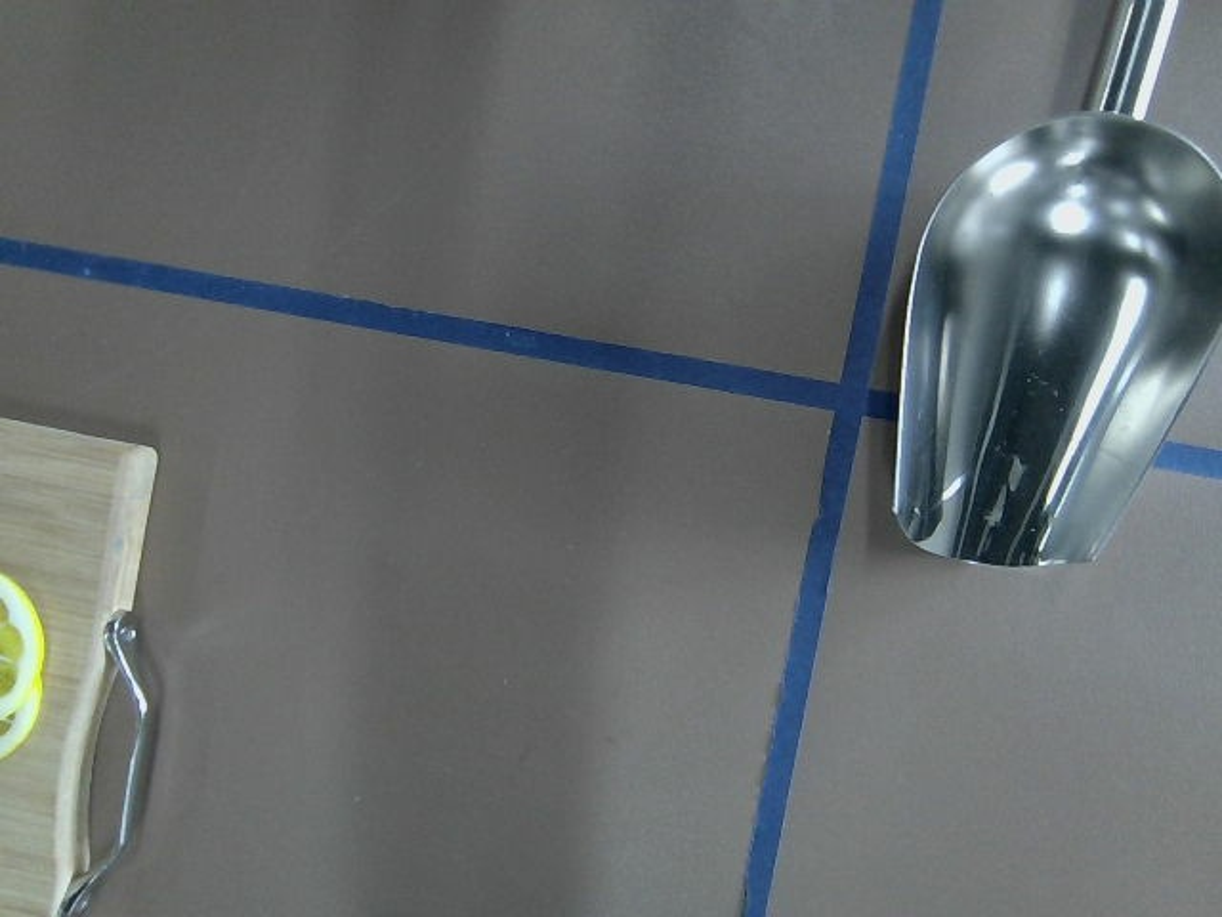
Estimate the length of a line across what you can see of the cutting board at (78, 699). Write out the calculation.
True size ≈ 16.1 cm
Edges: (78, 434), (78, 870)
Size in the image = 870 − 434 = 436 px
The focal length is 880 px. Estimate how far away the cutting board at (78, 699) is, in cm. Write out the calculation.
Depth = focal length × true size / size in the image = 880 × 16.1 / 436 = 32.5 cm
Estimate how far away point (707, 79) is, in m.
0.315
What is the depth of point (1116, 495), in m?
0.288
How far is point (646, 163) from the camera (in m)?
0.317
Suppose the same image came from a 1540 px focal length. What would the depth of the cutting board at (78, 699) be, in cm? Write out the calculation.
Depth = focal length × true size / size in the image = 1540 × 16.1 / 436 = 56.9 cm
